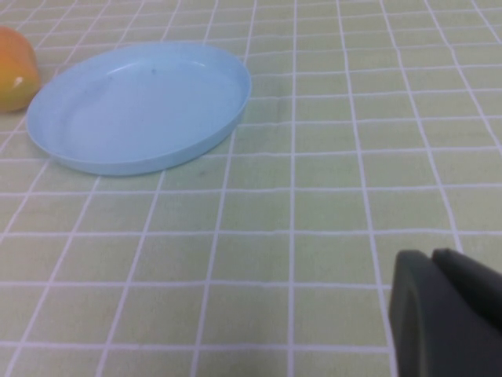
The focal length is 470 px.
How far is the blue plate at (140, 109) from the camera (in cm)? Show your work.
Actual size ~ 19.1 cm
Edges: (31, 136), (250, 81)
Size in the image = sqrt((250 - 31)**2 + (136 - 81)**2) = 226 px
Distance = focal length * actual size / size in the image = 470 * 19.1 / 226 = 39.7 cm
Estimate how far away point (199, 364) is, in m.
0.247
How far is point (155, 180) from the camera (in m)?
0.362
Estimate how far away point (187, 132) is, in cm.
40.3
